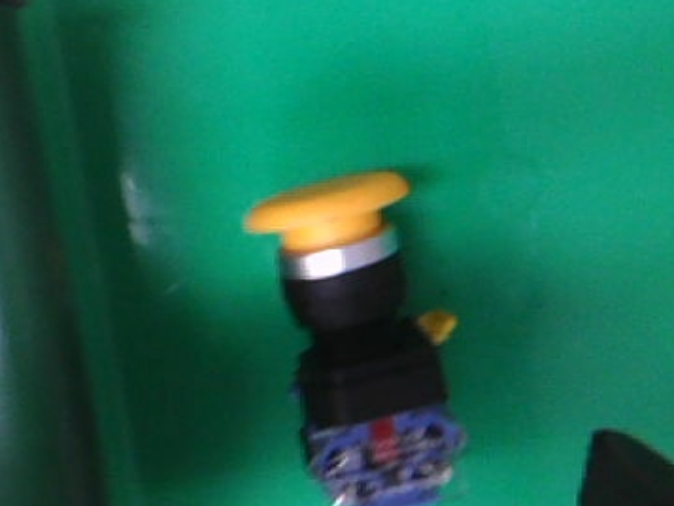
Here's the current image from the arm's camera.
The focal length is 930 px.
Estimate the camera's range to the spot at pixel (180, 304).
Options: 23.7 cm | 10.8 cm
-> 23.7 cm
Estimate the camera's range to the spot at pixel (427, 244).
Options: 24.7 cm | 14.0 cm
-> 24.7 cm
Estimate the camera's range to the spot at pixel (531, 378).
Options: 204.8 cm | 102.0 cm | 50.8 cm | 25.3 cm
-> 25.3 cm
